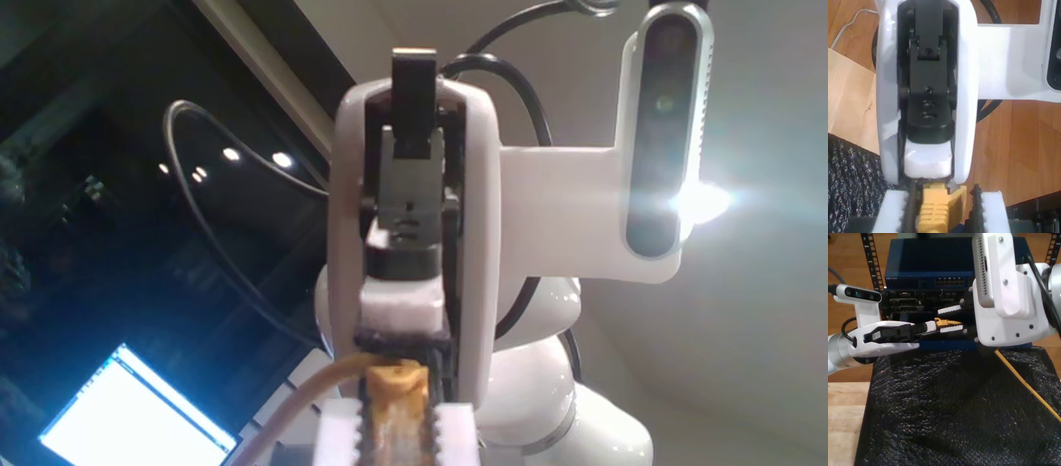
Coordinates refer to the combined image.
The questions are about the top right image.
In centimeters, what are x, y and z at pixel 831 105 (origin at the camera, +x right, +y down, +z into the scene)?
(-17.2, -1.7, 68.7)

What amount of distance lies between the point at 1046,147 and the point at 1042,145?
31 mm

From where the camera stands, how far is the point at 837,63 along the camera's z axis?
2.362ft

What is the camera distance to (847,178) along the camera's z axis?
0.554 m

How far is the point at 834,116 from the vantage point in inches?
26.96

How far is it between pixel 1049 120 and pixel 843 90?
1.756 m

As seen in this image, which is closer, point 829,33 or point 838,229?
point 838,229

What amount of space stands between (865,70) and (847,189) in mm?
265

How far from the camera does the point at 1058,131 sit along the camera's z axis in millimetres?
2332

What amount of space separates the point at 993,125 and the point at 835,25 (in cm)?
82.1

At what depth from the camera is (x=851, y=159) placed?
0.565 metres

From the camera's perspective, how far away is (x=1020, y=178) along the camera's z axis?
201.9cm

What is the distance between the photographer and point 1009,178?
6.471 ft

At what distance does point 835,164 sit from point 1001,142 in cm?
152.5

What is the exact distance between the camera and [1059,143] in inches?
90.64

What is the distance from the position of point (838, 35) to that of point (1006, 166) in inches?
35.70

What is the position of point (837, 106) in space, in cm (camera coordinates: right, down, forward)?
(-16.6, -1.5, 69.2)

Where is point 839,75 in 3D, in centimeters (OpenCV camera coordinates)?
(-16.8, -6.6, 71.6)

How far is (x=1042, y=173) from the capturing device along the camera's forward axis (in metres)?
2.132
